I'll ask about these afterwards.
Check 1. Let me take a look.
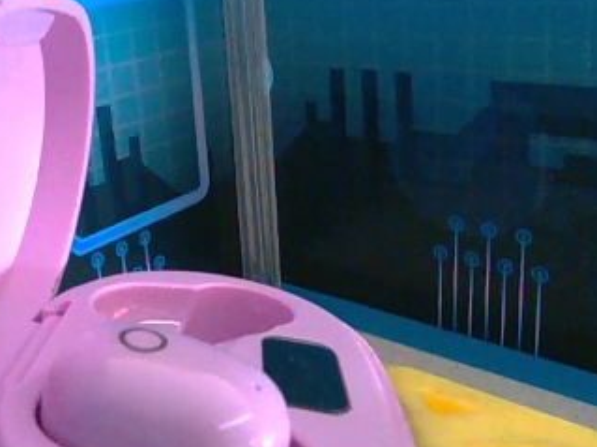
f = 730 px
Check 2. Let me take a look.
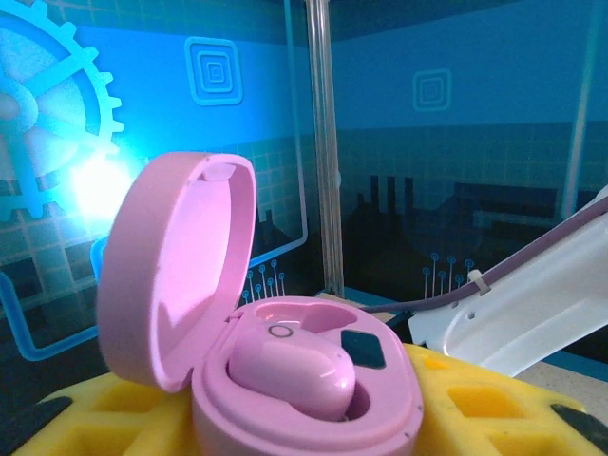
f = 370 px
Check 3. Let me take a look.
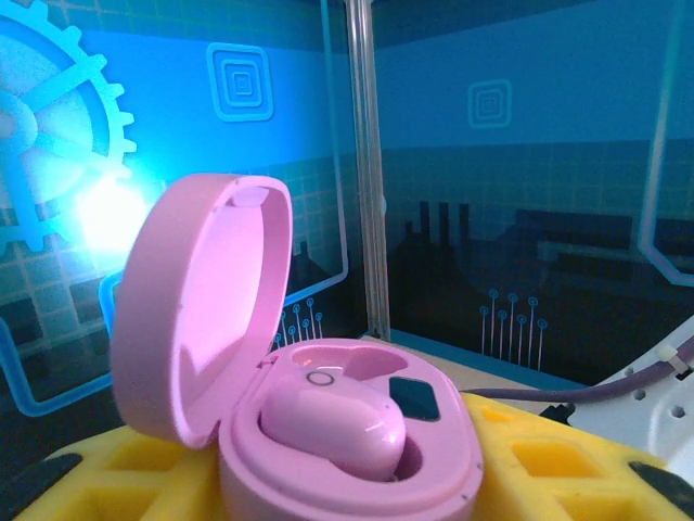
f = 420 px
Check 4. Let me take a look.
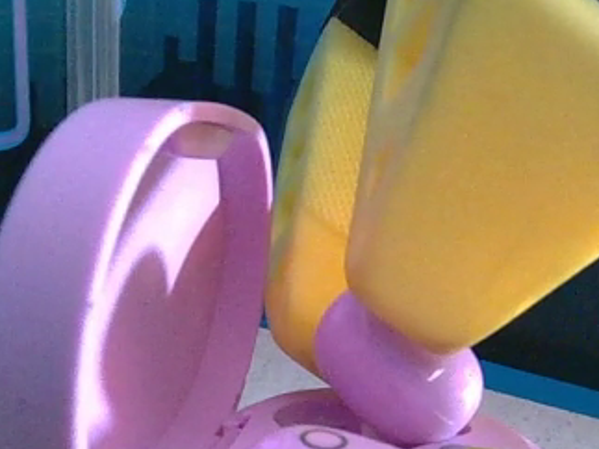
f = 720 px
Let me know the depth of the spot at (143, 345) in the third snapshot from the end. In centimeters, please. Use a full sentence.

The range from the camera to the spot at (143, 345) in the third snapshot from the end is 6 centimetres.

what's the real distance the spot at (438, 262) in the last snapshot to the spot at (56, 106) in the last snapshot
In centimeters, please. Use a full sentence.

The direct distance between the spot at (438, 262) in the last snapshot and the spot at (56, 106) in the last snapshot works out to 76 centimetres.

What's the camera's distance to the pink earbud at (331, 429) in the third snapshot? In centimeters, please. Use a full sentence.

The pink earbud at (331, 429) in the third snapshot sits 6 centimetres from the camera.

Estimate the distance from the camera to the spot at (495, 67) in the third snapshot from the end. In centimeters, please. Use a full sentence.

The depth of the spot at (495, 67) in the third snapshot from the end is 63 centimetres.

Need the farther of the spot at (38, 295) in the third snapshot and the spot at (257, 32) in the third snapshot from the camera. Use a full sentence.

Measured from the camera, the farther of the spot at (38, 295) in the third snapshot and the spot at (257, 32) in the third snapshot is the spot at (257, 32) in the third snapshot.

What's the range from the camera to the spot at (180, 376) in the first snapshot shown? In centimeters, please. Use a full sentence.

The scene depth at the spot at (180, 376) in the first snapshot shown is 6 centimetres.

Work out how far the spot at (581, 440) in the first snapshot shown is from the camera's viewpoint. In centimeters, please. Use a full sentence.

Along the camera's viewing axis, the spot at (581, 440) in the first snapshot shown is 8 centimetres out.

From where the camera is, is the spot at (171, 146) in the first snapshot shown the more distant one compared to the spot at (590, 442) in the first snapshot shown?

Yes.

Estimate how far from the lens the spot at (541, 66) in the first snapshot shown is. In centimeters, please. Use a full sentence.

The z-distance from the camera to the spot at (541, 66) in the first snapshot shown is 74 centimetres.

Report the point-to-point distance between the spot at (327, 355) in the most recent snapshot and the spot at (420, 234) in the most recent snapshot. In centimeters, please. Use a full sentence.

From the spot at (327, 355) in the most recent snapshot to the spot at (420, 234) in the most recent snapshot it is 2 centimetres.

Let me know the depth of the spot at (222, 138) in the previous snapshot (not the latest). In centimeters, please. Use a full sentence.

The camera sees the spot at (222, 138) in the previous snapshot (not the latest) at a depth of 66 centimetres.

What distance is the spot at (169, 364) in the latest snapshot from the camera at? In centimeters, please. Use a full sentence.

Relative to the camera, the spot at (169, 364) in the latest snapshot sits at a depth of 9 centimetres.

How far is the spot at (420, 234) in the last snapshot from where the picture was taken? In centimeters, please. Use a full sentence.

The camera is separated from the spot at (420, 234) in the last snapshot by 7 centimetres.

